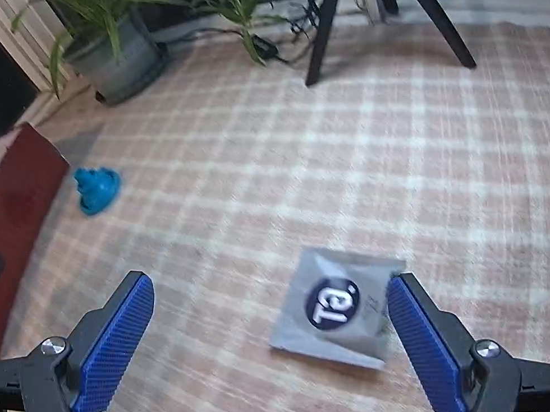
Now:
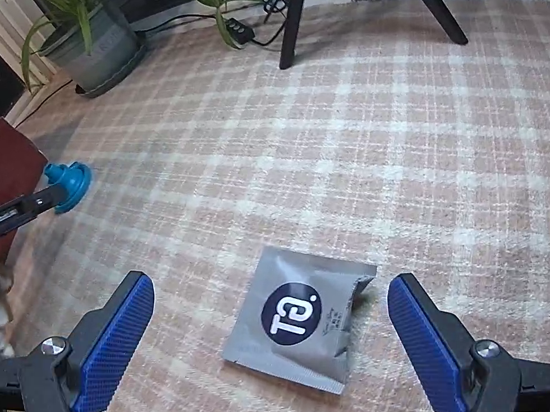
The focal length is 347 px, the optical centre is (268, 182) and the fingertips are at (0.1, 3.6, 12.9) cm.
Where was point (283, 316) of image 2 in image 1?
[325, 306]
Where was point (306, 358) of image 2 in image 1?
[347, 340]
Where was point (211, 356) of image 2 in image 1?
[258, 345]
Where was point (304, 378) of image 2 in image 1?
[347, 357]
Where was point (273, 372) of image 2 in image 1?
[318, 354]
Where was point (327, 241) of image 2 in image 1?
[360, 240]
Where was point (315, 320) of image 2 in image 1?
[354, 307]
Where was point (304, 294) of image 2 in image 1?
[342, 286]
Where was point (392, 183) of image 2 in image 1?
[414, 191]
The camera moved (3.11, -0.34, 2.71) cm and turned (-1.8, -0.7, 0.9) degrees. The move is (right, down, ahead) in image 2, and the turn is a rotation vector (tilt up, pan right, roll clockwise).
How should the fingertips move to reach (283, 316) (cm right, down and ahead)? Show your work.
Match in image 1: (325, 306)
Lens distortion: small
Corrected for the turn = (325, 306) rotated by (1.8, 0.7, -0.9) degrees = (331, 293)
Shift in x = 331 - 283 = 48 px
Pixels from centre = 331 - 268 = 63 px
Depth = (focal length × move right - pixels from centre × move ahead) / shift = (347 × 3.11 - 63 × 2.71) / 48 = (1079.17 - 170.73) / 48 = 908.44 / 48 = 18.9 cm
Right of the camera ≈ 0.9 cm
Down from the camera ≈ 7.8 cm
Offset = (right, down, depth) - fingertips = (0.9, 7.8, 18.9) - (0.1, 3.6, 12.9) = (0.8, 4.2, 6.0) cm
Is that point where the fingertips would close? no
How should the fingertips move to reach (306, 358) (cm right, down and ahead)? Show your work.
Match in image 1: (347, 340)
Lens distortion: too large to triangulate
Estimated depth ≈ 15.9 cm
Right of the camera ≈ 1.9 cm
Down from the camera ≈ 8.9 cm
Offset = (right, down, depth) - fingertips = (1.9, 8.9, 15.9) - (0.1, 3.6, 12.9) = (1.8, 5.3, 3.0) cm
Is that point where the fingertips would close? no
